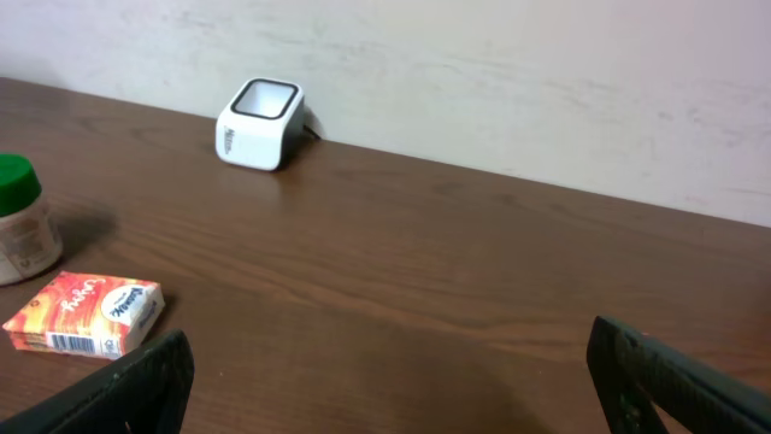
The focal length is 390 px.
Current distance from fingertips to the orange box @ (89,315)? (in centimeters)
Looks like 24.4 centimeters.
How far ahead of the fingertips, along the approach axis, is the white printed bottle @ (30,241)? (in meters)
That'd be 0.181 meters.
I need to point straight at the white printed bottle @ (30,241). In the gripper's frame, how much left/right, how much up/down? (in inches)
Move 10.4 inches left and 2.6 inches down.
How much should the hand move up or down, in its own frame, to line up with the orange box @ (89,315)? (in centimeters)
Shift 9.0 centimeters down.
